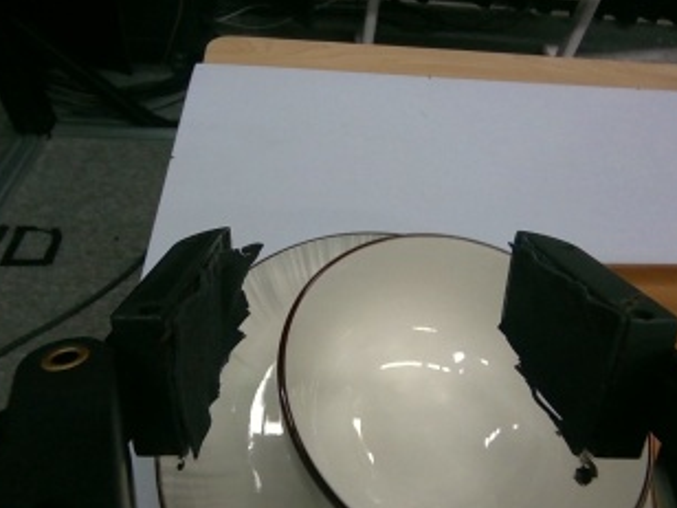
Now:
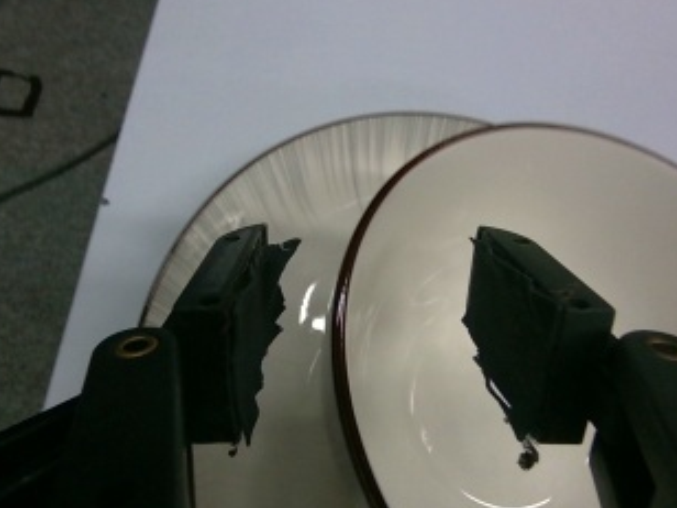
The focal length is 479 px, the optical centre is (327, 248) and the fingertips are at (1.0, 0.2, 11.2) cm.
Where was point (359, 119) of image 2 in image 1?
[309, 243]
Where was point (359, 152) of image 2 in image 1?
[312, 265]
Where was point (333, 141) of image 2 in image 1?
[292, 260]
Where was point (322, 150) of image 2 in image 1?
[285, 267]
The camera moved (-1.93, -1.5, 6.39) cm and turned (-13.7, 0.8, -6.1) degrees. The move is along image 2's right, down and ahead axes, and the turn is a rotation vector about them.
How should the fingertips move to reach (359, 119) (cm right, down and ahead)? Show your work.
Same point in image 1: (309, 243)
Lens distortion: small
With the camera's turn undone = (309, 243) rotated by (13.7, -0.8, 6.1) degrees = (308, 124)
Shift in x = 308 - 359 = -51 px
Pixels from centre = 308 - 327 = -19 px
Depth = (focal length * move right - pixels from centre * move ahead) / shift = (479 * (-1.93) - (-19) * 6.39) / (-51) = (-924.47 - (-121.41)) / (-51) = -803.06 / (-51) = 15.7 cm
Right of the camera = (x - centre x) * depth / focal length = (359 - 327) * 15.7 / 479 = 1.0 cm
Down from the camera = (y - centre y) * depth / focal length = (119 - 248) * 15.7 / 479 = -4.2 cm
Offset = (right, down, depth) - fingertips = (1.0, -4.2, 15.7) - (1.0, 0.2, 11.2) = (0.0, -4.4, 4.5) cm
Between the fingers? no
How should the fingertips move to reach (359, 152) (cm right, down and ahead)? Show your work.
Same point in image 1: (312, 265)
Lens distortion: small
With the camera's turn undone = (312, 265) rotated by (13.7, -0.8, 6.1) degrees = (309, 147)
Shift in x = 309 - 359 = -50 px
Pixels from centre = 309 - 327 = -18 px
Depth = (focal length * move right - pixels from centre * move ahead) / shift = (479 * (-1.93) - (-18) * 6.39) / (-50) = (-924.47 - (-115.02)) / (-50) = -809.45 / (-50) = 16.2 cm
Right of the camera = (x - centre x) * depth / focal length = (359 - 327) * 16.2 / 479 = 1.1 cm
Down from the camera = (y - centre y) * depth / focal length = (152 - 248) * 16.2 / 479 = -3.2 cm
Offset = (right, down, depth) - fingertips = (1.1, -3.2, 16.2) - (1.0, 0.2, 11.2) = (0.1, -3.4, 5.0) cm
Between the fingers? no
